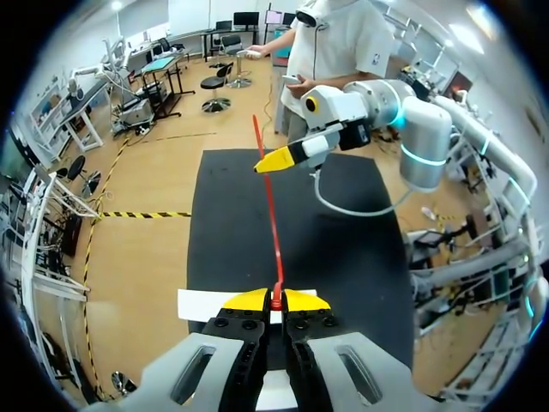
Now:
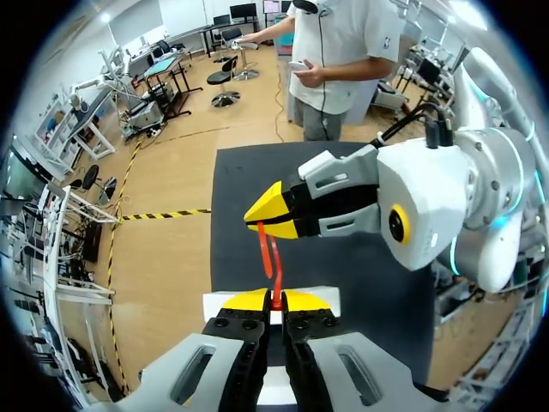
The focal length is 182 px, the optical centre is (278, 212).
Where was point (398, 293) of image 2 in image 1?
[377, 301]
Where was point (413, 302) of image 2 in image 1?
[392, 311]
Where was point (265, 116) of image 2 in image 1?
[253, 125]
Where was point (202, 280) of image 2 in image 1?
[177, 284]
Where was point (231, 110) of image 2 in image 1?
[220, 116]
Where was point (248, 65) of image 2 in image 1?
[242, 73]
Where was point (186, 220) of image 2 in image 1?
[165, 222]
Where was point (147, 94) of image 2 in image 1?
[141, 91]
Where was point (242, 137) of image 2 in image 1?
[228, 144]
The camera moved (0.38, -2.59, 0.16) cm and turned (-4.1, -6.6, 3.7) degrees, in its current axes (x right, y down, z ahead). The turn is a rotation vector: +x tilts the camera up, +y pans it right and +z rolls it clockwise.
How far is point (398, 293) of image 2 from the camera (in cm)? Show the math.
Match in image 1: (377, 301)
Lens distortion: too large to triangulate
Depth ≈ 41.3 cm
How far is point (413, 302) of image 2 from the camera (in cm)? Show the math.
Match in image 1: (392, 311)
Lens distortion: too large to triangulate
Depth ≈ 39.6 cm
